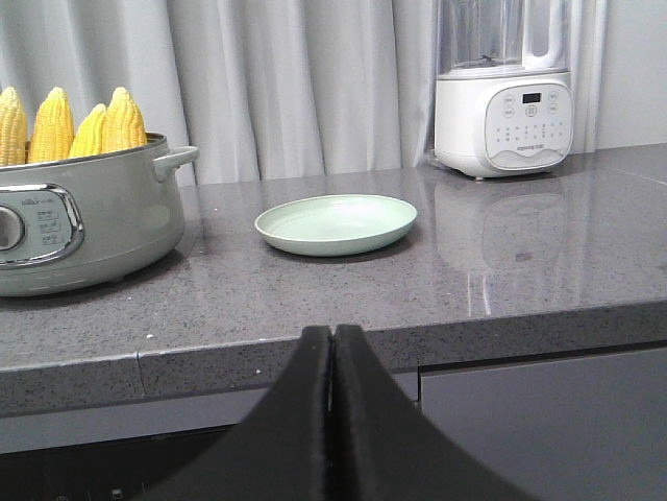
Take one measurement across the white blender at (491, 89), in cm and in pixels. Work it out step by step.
Actual size ~ 21.9 cm
Edge pixels: (436, 89), (569, 89)
Size in pixels = 569 - 436 = 133 px
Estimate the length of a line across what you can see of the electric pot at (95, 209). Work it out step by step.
Actual size ~ 12.3 cm
Edge pixels: (84, 158), (112, 279)
Size in pixels = sqrt((112 - 84)**2 + (279 - 158)**2) = 124 px
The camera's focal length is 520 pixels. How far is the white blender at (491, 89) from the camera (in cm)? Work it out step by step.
Distance from the camera = focal length * actual size / size in pixels = 520 * 21.9 / 133 = 85.6 cm
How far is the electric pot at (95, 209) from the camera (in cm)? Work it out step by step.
Distance from the camera = focal length * actual size / size in pixels = 520 * 12.3 / 124 = 51.6 cm
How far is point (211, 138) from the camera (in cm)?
101.0
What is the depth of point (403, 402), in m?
0.085
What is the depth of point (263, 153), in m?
1.030
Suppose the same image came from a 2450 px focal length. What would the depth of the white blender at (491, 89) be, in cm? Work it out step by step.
Distance from the camera = focal length * actual size / size in pixels = 2450 * 21.9 / 133 = 403.4 cm
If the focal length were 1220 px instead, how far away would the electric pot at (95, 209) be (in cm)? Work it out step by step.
Distance from the camera = focal length * actual size / size in pixels = 1220 * 12.3 / 124 = 121.0 cm
